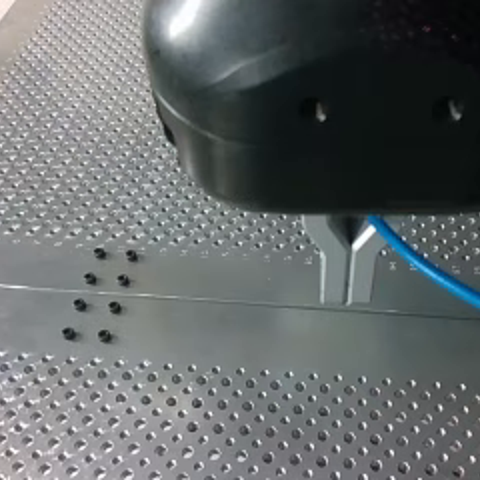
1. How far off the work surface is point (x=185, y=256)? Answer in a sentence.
It's 0.0 cm up.
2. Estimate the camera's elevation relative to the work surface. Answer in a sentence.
The camera is at 43.8 cm.
